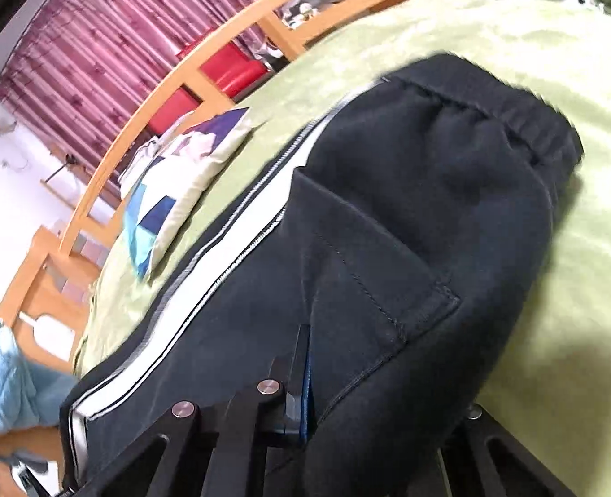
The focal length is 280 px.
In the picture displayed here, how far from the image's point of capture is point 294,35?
0.664 m

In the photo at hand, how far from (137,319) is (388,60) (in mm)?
595

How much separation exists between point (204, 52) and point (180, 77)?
101 mm

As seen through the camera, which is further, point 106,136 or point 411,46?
point 106,136

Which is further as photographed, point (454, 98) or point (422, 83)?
point (422, 83)

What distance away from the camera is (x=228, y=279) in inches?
7.59

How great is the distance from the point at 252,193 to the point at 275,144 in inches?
7.60

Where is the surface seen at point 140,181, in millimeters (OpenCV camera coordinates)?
(-351, -145, 501)

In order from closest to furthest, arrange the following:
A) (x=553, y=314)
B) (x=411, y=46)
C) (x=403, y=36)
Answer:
(x=553, y=314) → (x=411, y=46) → (x=403, y=36)

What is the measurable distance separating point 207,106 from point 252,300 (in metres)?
0.778

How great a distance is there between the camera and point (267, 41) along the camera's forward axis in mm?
1290

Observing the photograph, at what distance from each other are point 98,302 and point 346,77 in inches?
40.42

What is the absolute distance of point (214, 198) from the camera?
0.426 metres

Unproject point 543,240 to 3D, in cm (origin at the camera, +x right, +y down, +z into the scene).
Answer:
(9.3, -0.5, 8.0)

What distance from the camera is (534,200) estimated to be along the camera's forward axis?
0.280 feet

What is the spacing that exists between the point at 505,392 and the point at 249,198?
22.7cm

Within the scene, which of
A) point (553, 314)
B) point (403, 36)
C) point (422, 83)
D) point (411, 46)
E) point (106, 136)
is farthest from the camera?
point (106, 136)

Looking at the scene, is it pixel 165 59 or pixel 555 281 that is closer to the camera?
pixel 555 281

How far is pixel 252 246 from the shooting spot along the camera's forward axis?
0.196m

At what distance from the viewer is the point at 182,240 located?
0.424m

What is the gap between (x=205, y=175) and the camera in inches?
17.96

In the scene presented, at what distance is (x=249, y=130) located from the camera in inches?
19.09

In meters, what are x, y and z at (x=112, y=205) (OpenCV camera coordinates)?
(-1.738, -0.407, 2.026)
